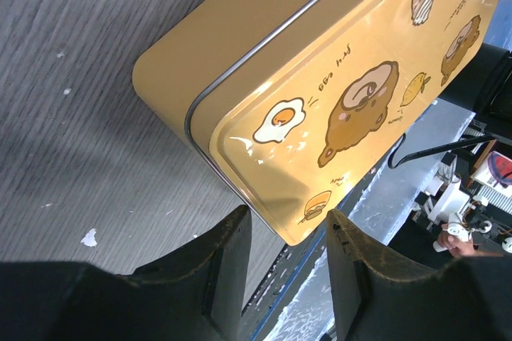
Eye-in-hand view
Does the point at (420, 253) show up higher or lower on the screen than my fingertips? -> lower
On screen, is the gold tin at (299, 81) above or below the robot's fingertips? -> above
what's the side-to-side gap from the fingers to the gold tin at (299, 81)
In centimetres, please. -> right 0.5
